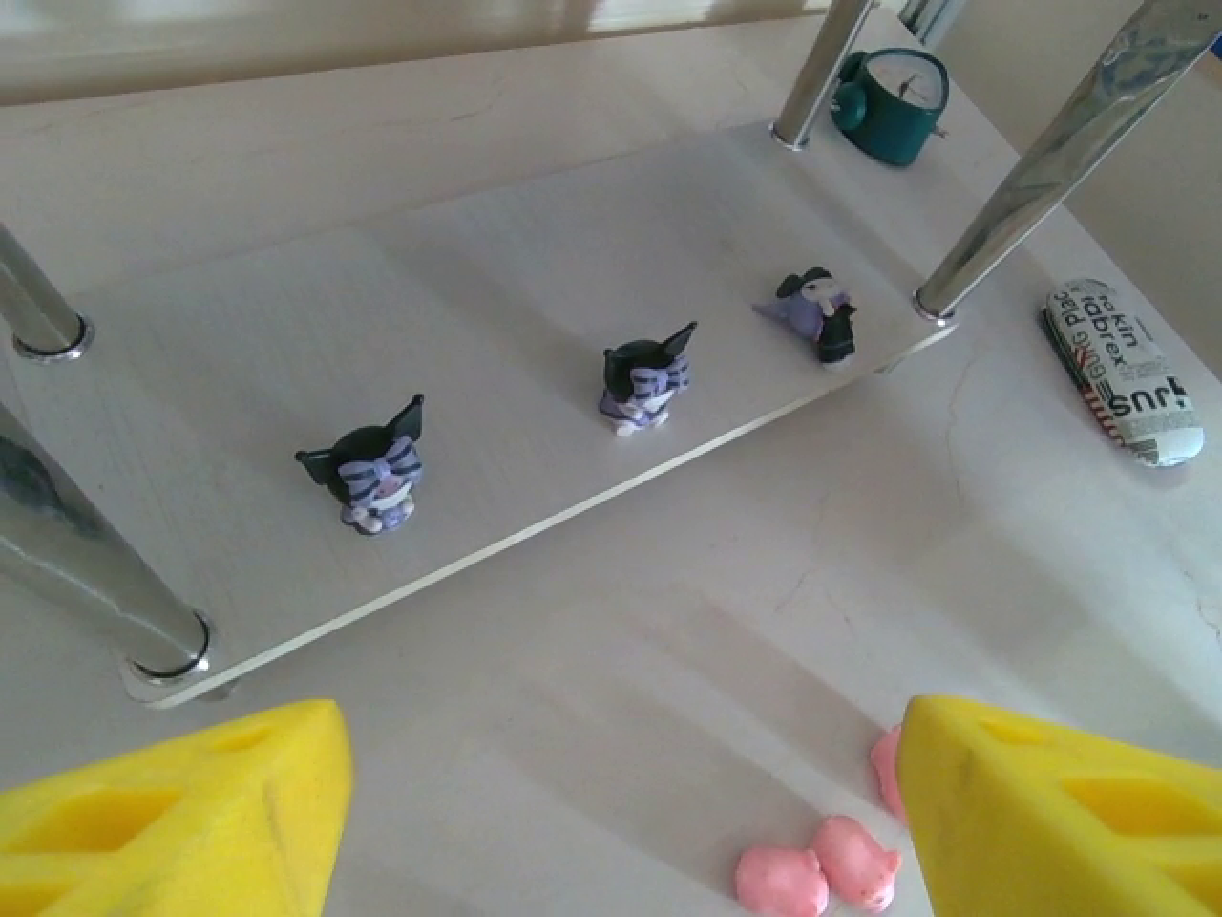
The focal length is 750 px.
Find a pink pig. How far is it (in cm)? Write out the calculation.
Position in the image: (778, 883)
Edge pixels: (736, 881), (825, 881)
Size in pixels = 825 - 736 = 89 px
Physical size ≈ 4.2 cm
Distance = focal length · physical size / size in pixels = 750 · 4.2 / 89 = 35.4 cm
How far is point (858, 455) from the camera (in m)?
0.497
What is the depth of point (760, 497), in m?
0.464
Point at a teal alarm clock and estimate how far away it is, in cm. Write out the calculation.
Position in the image: (888, 104)
Edge pixels: (863, 152), (910, 50)
Size in pixels = √((910 - 863)² + (152 - 50)²) = 112 px
Physical size ≈ 9.4 cm
Distance = focal length · physical size / size in pixels = 750 · 9.4 / 112 = 62.9 cm
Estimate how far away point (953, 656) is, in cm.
44.4
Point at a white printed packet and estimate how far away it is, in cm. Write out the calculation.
Position in the image: (1114, 362)
Edge pixels: (1066, 283), (1176, 463)
Size in pixels = √((1176 - 1066)² + (463 - 283)²) = 211 px
Physical size ≈ 15.8 cm
Distance = focal length · physical size / size in pixels = 750 · 15.8 / 211 = 56.2 cm
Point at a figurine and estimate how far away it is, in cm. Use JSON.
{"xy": [371, 469], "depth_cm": 28.7}
